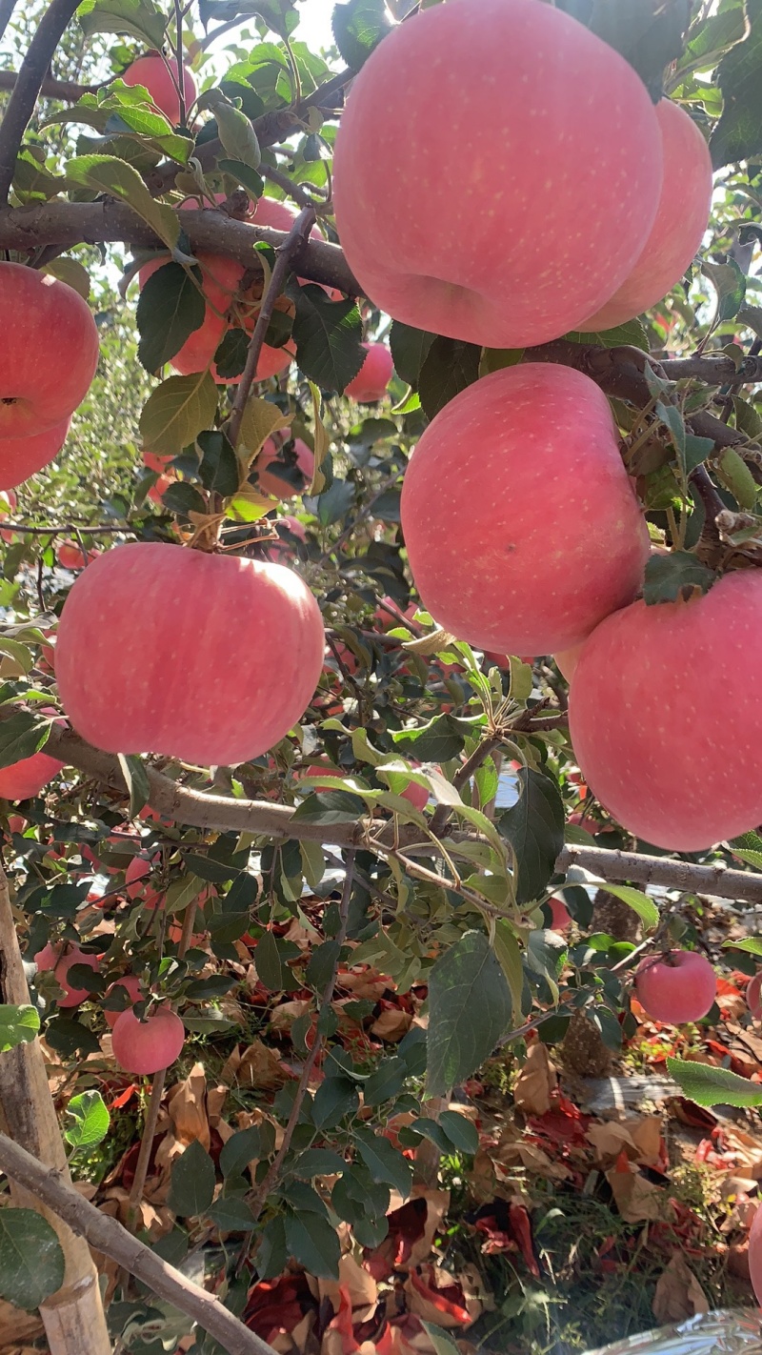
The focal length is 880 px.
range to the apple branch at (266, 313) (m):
0.29
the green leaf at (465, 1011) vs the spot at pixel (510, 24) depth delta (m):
0.12
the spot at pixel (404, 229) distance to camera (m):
0.23
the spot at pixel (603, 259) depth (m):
0.23
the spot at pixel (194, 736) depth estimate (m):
0.32
